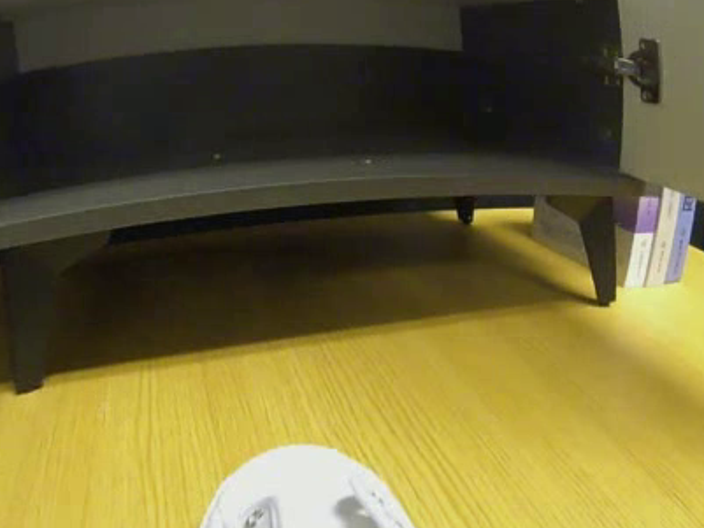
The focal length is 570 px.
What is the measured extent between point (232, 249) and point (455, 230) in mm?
247

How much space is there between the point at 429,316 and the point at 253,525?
0.278 m

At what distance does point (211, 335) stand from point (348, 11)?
414 mm

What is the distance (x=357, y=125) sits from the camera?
1.918 ft

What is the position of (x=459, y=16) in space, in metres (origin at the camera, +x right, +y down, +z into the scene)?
(0.137, -0.327, 0.585)

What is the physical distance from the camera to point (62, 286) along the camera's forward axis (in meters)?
0.468

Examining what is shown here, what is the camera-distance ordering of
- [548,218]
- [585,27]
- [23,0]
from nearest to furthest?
[23,0], [585,27], [548,218]

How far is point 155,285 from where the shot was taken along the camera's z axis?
47.1 cm

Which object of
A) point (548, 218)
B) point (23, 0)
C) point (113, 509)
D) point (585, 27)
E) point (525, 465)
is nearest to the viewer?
point (113, 509)

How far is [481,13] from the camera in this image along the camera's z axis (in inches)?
21.50

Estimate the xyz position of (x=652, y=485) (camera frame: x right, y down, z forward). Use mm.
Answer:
(175, 122, 258)

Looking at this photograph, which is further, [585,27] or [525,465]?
[585,27]

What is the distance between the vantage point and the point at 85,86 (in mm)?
479

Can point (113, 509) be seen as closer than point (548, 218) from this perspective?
Yes

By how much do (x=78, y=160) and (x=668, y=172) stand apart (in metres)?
0.469

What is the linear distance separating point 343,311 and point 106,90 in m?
0.331

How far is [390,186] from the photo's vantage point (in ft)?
1.078

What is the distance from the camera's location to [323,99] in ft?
1.869

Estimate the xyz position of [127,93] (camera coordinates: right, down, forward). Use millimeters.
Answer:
(-203, -198, 496)

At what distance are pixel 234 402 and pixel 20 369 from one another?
144mm

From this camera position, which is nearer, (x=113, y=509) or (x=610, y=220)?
(x=113, y=509)

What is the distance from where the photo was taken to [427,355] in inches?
14.49

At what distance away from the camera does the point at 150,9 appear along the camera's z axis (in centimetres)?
47.7
